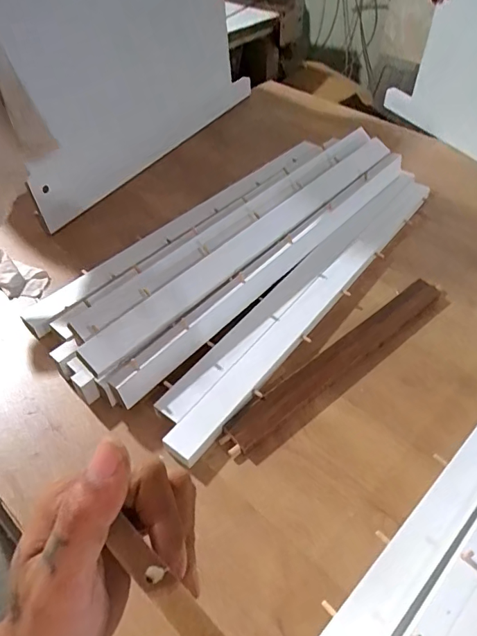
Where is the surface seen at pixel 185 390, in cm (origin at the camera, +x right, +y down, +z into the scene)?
(-7.6, 10.4, 65.4)

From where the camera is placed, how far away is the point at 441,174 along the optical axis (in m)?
1.03

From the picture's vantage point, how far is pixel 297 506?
567mm

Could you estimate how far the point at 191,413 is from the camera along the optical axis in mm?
627

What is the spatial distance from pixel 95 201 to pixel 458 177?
0.81 meters

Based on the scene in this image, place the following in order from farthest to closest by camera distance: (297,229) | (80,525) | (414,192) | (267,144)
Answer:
(267,144) → (414,192) → (297,229) → (80,525)

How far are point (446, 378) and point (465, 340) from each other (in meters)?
0.09

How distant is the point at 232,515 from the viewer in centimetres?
55.9

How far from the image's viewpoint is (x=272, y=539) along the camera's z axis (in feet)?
1.77

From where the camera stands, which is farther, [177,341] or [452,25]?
[452,25]

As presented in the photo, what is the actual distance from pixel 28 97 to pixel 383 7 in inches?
97.01

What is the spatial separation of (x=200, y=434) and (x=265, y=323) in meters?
0.22

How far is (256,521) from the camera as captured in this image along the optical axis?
21.81 inches

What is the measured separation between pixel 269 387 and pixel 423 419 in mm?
229

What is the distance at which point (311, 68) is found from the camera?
7.483ft

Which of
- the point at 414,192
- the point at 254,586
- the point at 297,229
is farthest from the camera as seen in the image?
the point at 414,192

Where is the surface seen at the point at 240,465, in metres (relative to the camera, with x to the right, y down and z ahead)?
(0.003, 0.196, 0.605)

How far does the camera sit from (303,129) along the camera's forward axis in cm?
139.8

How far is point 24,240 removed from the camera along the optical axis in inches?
34.84

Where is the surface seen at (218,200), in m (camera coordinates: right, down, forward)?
(-0.043, -0.248, 0.962)

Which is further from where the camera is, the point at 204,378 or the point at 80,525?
the point at 204,378

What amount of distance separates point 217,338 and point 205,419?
14.9cm

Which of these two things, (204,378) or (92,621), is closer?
(92,621)
